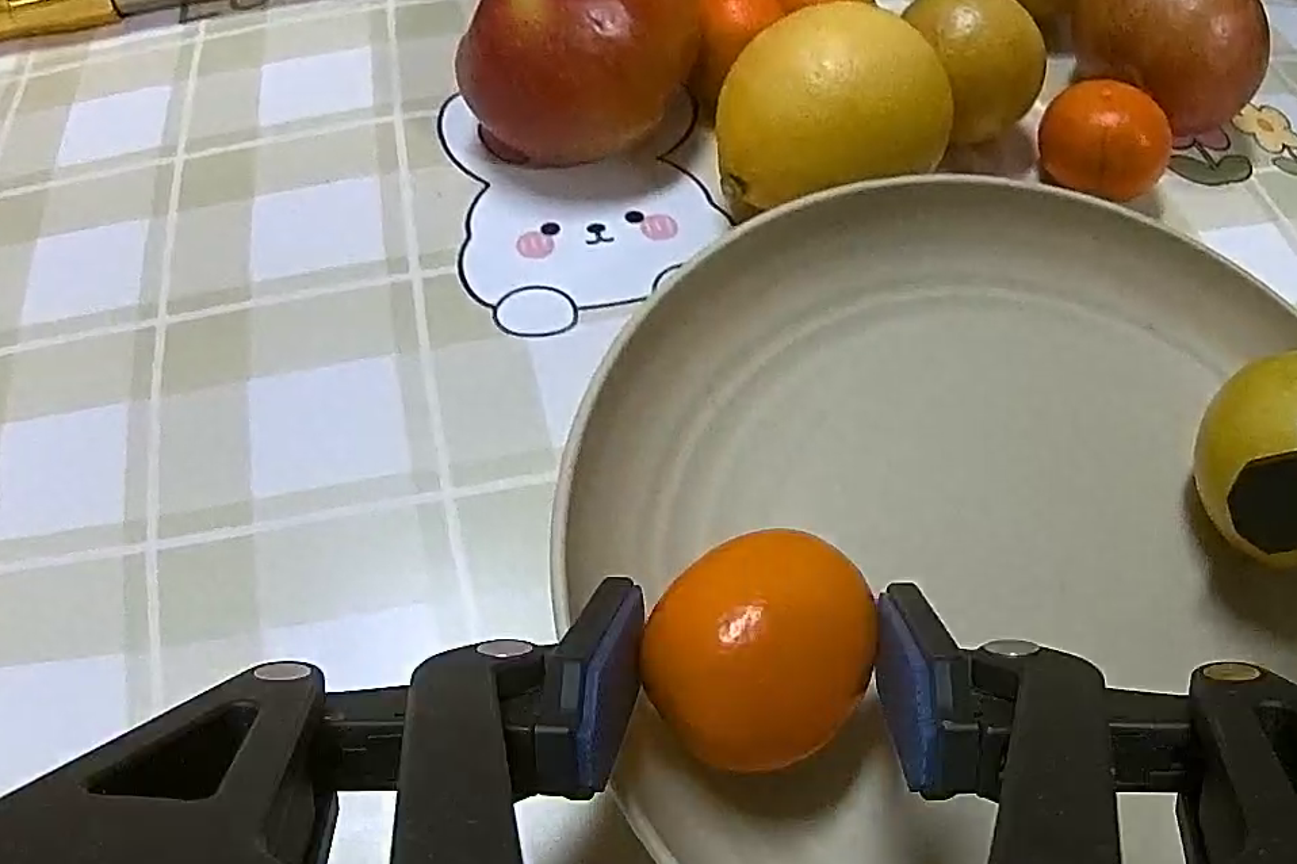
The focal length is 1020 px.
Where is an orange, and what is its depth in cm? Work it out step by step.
Location: (760, 645)
Edge pixels: (665, 719), (864, 580)
Apparent size = √((864 − 665)² + (719 − 580)²) = 243 px
Actual size ≈ 3.6 cm
Distance = focal length × actual size / apparent size = 1020 × 3.6 / 243 = 15.1 cm
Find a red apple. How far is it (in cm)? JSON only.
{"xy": [572, 58], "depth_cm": 22.9}
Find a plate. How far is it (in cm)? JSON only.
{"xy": [963, 382], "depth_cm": 22.8}
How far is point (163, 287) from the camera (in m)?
0.220
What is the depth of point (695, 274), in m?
0.207
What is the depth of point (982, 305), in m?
0.240
